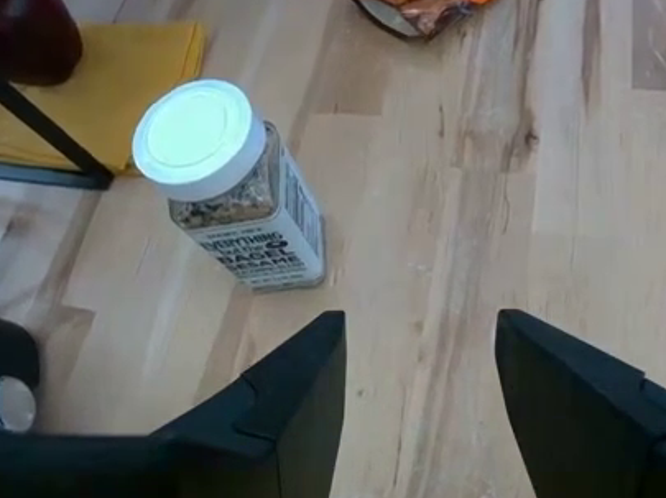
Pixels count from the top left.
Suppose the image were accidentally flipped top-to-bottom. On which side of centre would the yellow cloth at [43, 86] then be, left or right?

left

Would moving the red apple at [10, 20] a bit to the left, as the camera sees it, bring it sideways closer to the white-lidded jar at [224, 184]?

no

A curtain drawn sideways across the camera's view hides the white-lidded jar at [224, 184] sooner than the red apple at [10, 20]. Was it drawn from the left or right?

right

